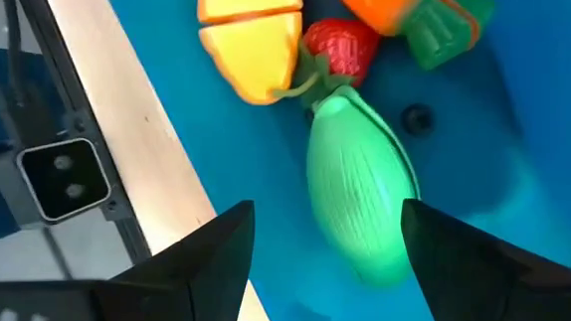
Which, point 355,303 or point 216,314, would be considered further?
point 355,303

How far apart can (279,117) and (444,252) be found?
0.391ft

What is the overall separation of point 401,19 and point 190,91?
87 millimetres

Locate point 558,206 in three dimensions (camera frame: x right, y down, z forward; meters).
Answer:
(0.109, 0.018, 0.123)

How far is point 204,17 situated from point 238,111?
0.144 ft

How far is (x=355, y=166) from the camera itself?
133 mm

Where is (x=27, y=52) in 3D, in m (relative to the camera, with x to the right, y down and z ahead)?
(-0.167, -0.070, 0.215)

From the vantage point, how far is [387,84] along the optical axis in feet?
0.507

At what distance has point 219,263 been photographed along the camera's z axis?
0.073 m

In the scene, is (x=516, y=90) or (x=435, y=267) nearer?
(x=435, y=267)

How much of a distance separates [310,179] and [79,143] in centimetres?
15.7

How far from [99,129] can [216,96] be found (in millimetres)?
126

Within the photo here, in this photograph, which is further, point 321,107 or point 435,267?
point 321,107

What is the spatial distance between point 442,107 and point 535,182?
0.173 feet

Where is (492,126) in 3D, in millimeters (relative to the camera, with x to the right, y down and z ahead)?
(97, -16, 146)

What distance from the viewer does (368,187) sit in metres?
0.132

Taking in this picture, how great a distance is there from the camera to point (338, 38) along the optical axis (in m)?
0.128

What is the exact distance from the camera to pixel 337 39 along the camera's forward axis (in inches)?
5.05

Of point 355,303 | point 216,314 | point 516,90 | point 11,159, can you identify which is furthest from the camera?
point 11,159

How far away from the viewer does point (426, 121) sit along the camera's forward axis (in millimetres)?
153

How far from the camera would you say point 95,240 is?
0.867ft

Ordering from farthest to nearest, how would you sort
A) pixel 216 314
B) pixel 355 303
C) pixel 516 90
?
1. pixel 355 303
2. pixel 516 90
3. pixel 216 314

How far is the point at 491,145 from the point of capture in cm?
14.8
